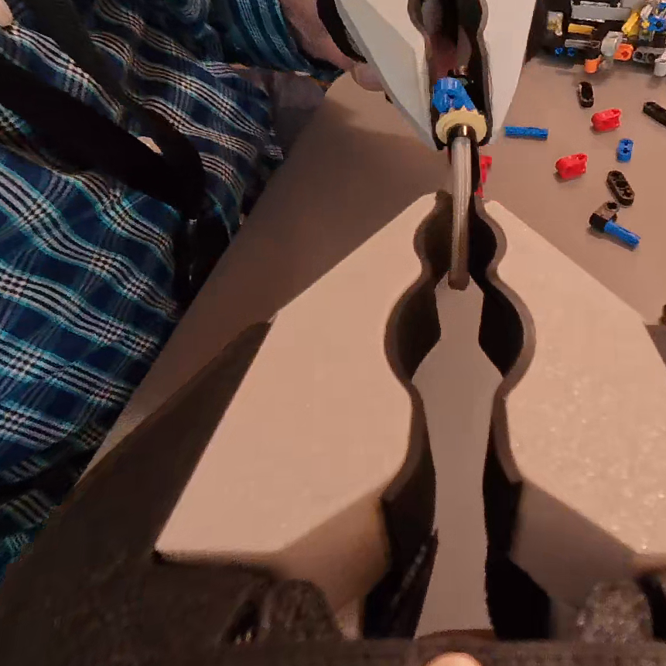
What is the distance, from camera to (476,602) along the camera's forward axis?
18.1 cm

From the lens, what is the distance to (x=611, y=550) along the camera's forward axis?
63 millimetres

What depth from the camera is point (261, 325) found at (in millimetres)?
99

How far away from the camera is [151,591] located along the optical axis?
6.8cm

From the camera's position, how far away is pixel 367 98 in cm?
37.3

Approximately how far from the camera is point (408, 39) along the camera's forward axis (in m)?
0.16
